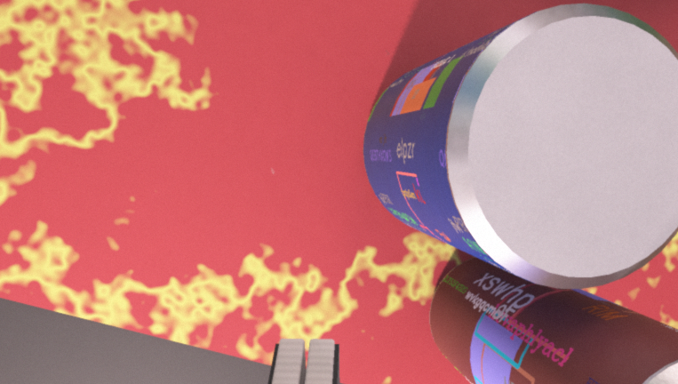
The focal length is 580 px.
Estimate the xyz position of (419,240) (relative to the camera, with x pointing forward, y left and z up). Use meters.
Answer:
(0.255, -0.036, -0.021)

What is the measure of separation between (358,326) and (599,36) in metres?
0.157

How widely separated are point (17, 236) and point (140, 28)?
95 mm

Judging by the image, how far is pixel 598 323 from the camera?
0.528 feet

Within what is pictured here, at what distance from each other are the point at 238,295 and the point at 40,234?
8.1 centimetres

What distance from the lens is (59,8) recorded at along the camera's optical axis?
224mm

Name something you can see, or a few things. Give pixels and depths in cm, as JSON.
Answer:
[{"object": "can", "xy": [546, 146], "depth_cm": 14.3}]

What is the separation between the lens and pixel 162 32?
0.231 meters

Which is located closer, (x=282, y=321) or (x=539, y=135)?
(x=539, y=135)

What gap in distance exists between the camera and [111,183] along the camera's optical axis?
232mm

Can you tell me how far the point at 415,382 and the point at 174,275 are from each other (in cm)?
11.6

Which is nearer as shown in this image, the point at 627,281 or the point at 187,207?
the point at 187,207

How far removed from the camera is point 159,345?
0.790 feet

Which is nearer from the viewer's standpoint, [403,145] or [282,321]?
[403,145]

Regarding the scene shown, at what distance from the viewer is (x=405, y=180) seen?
0.608ft

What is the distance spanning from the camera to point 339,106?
0.245 metres

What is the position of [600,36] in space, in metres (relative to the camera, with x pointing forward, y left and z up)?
(0.143, -0.065, 0.039)

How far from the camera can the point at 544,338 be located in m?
0.170
